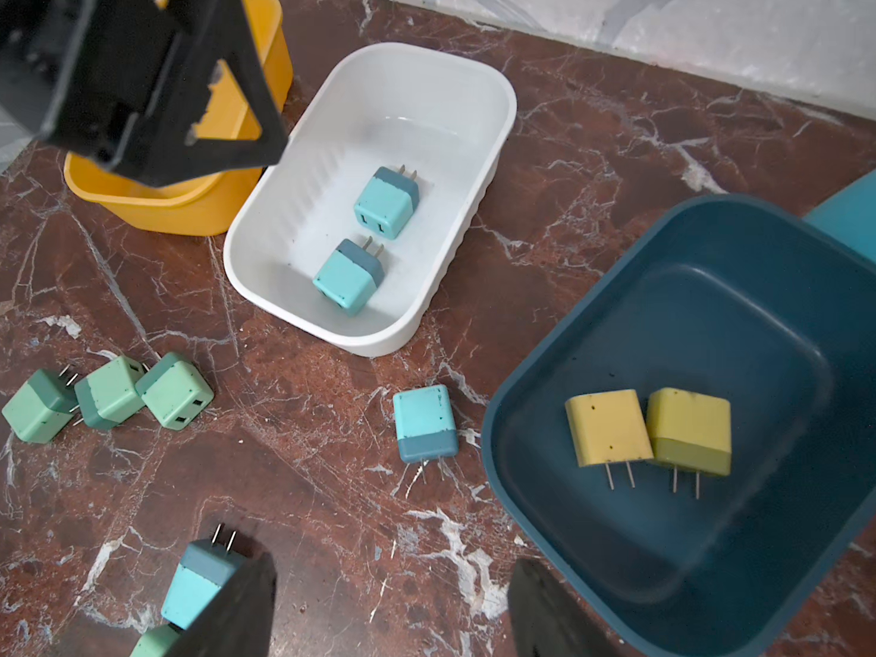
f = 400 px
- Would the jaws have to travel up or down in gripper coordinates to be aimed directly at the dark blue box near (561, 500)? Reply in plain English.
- In the gripper's own frame, pointing straight at the dark blue box near (561, 500) requires the gripper to move down.
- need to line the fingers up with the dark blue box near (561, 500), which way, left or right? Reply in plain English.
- To line up with the dark blue box near (561, 500), the gripper must shift right.
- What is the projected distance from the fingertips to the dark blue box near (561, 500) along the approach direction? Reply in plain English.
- Counting only the direction the gripper points, the dark blue box near (561, 500) is ahead of the jaw tips by 5.5 inches.
